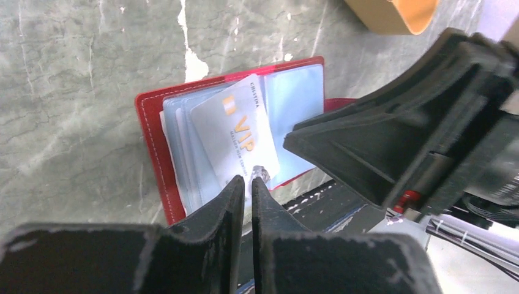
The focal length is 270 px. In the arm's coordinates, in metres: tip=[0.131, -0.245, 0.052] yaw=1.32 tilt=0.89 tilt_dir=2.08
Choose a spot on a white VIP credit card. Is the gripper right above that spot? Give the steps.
White VIP credit card: pixel (229, 117)
Spot straight below the gripper: (216, 163)
Offset right in the picture ≈ 0.011 m
Offset up in the picture ≈ 0.029 m
Picture right, in the arm's axes = (cos(yaw), sin(yaw)) = (cos(1.32), sin(1.32)) = (0.248, 0.969)
Picture up, in the arm's axes = (-sin(yaw), cos(yaw)) = (-0.969, 0.248)
Move = offset right × picture right + offset up × picture up = 0.011 × (0.248, 0.969) + 0.029 × (-0.969, 0.248) = (-0.025, 0.018) m
Target = tip + move = (0.131, -0.245) + (-0.025, 0.018) = (0.106, -0.227) m
Distance to move = √((-0.025)² + 0.018²) = 0.031 m
Lined up (within 0.02 m)? 0.031 ≥ 0.02, so no
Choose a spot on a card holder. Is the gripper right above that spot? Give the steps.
Card holder: pixel (292, 87)
Spot straight below the gripper: (216, 163)
Offset right in the picture ≈ 0.075 m
Offset up in the picture ≈ 0.044 m
Picture right, in the arm's axes = (cos(yaw), sin(yaw)) = (cos(1.32), sin(1.32)) = (0.248, 0.969)
Picture up, in the arm's axes = (-sin(yaw), cos(yaw)) = (-0.969, 0.248)
Move = offset right × picture right + offset up × picture up = 0.075 × (0.248, 0.969) + 0.044 × (-0.969, 0.248) = (-0.024, 0.084) m
Target = tip + move = (0.131, -0.245) + (-0.024, 0.084) = (0.107, -0.161) m
Distance to move = √((-0.024)² + 0.084²) = 0.087 m
Lined up (within 0.02 m)? 0.087 ≥ 0.02, so no
